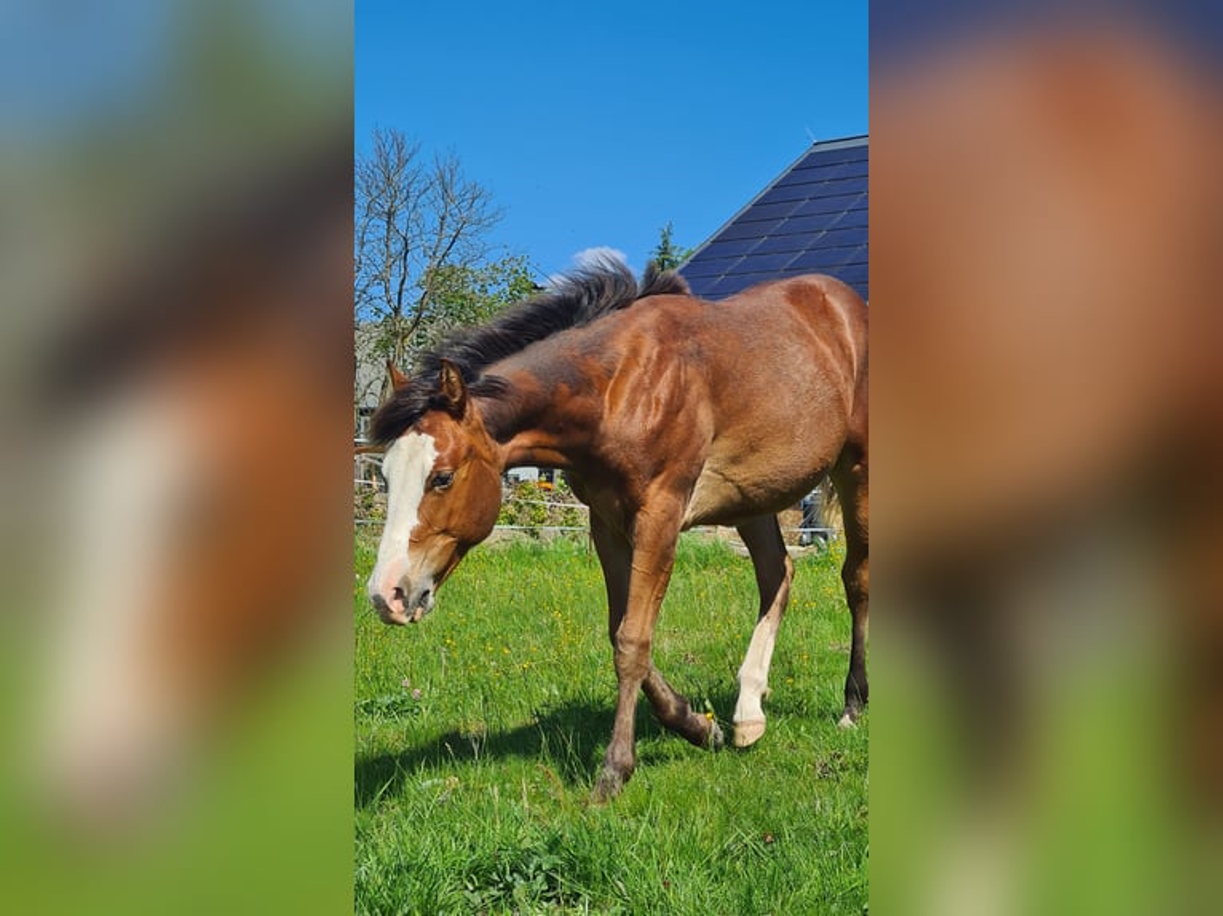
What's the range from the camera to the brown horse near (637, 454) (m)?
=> 3.6 m
